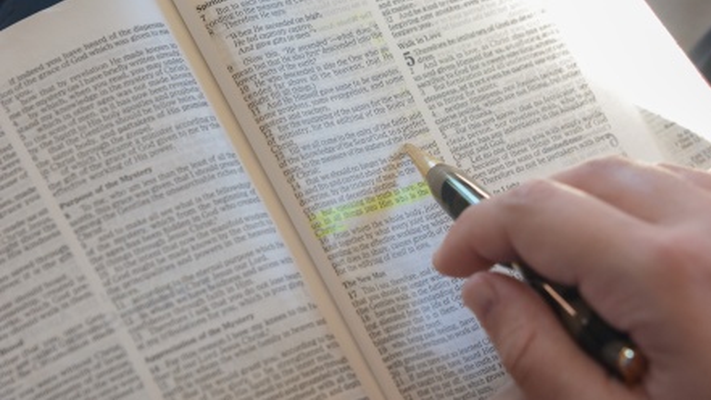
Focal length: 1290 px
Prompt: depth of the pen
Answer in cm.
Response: Approx. 49.4 cm.

